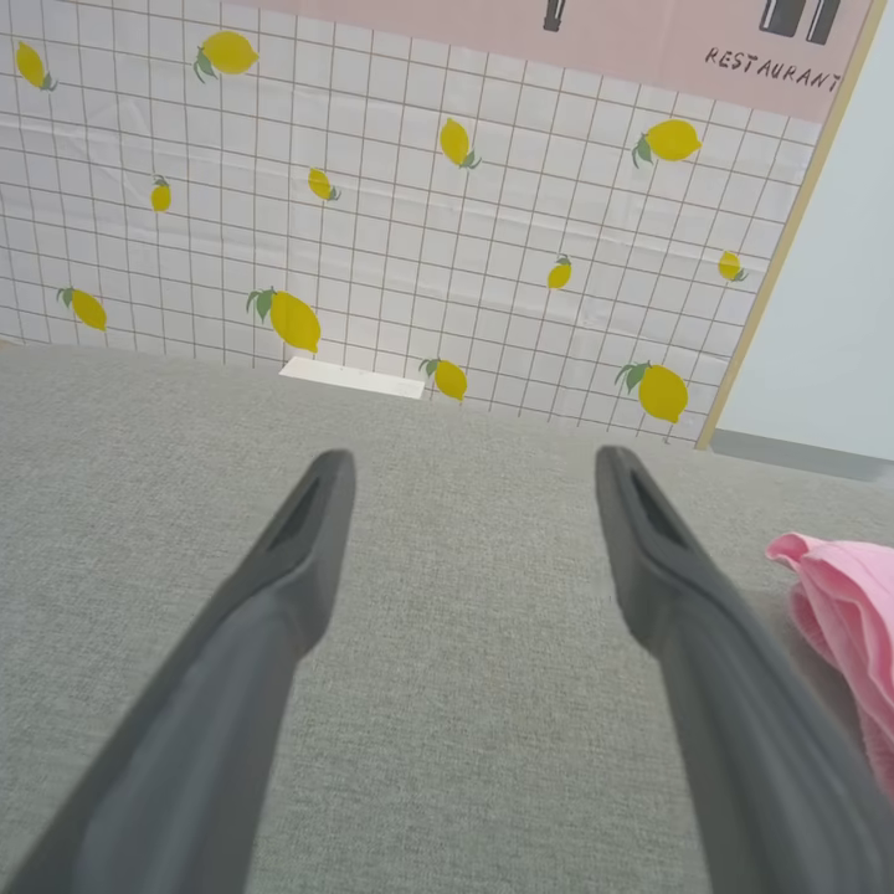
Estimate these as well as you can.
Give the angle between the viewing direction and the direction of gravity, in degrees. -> approximately 58°
